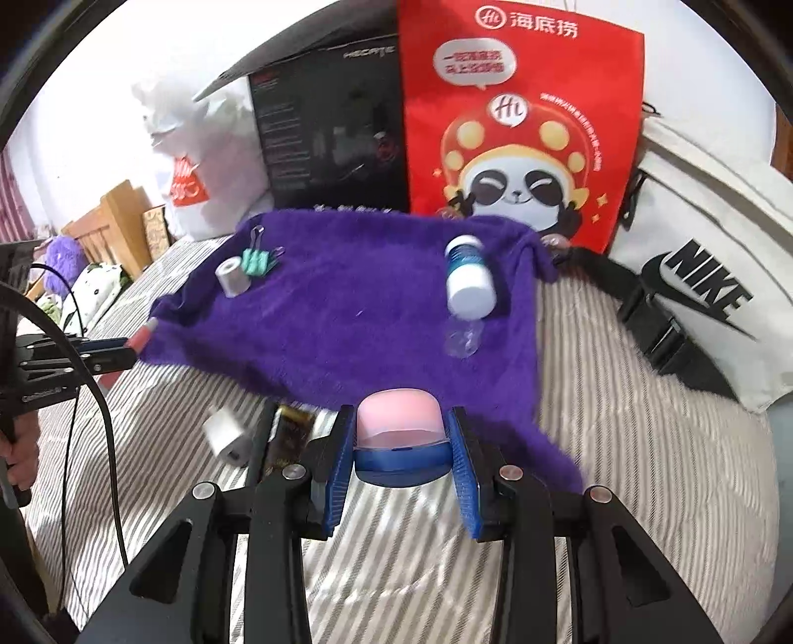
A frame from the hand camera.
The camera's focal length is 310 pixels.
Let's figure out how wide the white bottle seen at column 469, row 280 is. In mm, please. 37 mm.
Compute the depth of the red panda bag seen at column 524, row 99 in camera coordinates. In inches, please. 7.7 in.
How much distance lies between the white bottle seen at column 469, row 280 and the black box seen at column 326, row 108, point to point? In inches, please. 10.3 in.
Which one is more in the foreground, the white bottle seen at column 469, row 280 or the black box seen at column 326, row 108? The white bottle.
